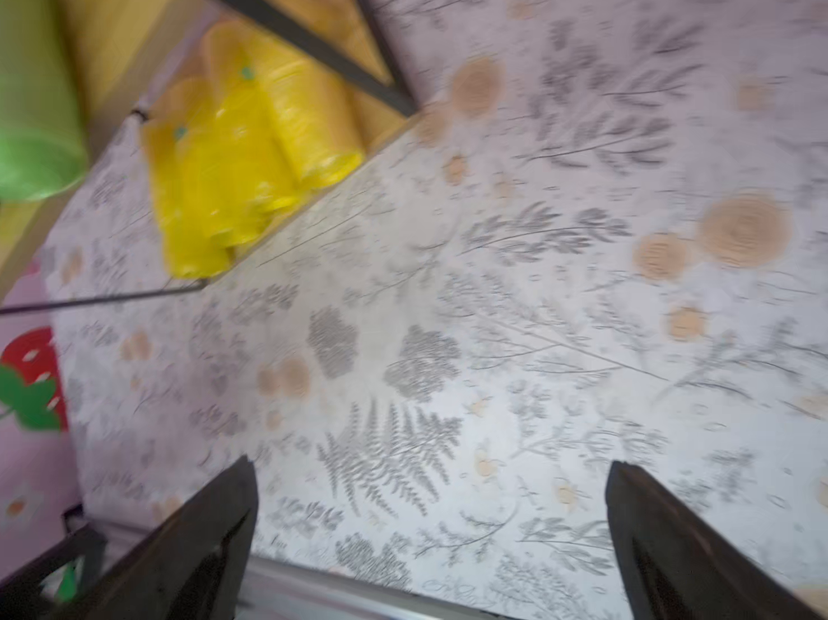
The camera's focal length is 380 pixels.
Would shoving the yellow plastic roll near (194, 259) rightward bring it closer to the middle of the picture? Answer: yes
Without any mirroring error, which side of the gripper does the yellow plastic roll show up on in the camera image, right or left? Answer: left
